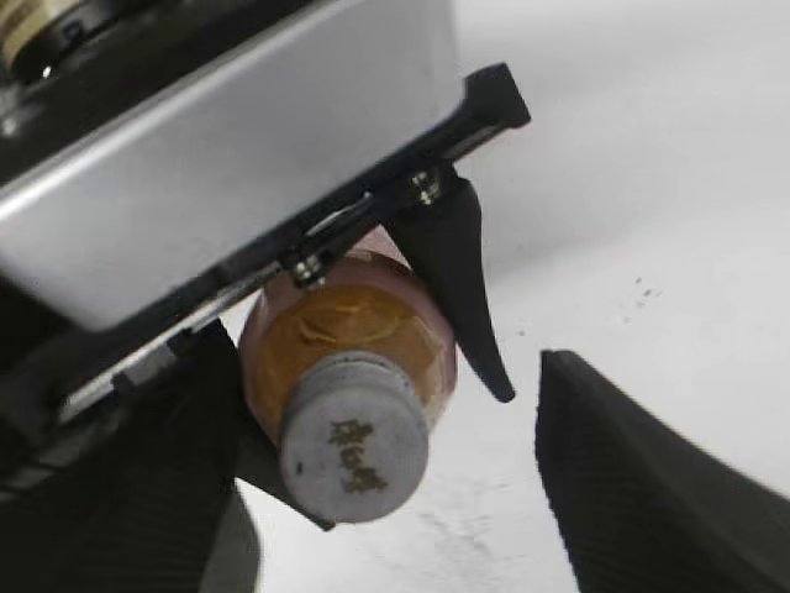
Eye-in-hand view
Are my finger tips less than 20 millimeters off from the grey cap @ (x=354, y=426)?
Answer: yes
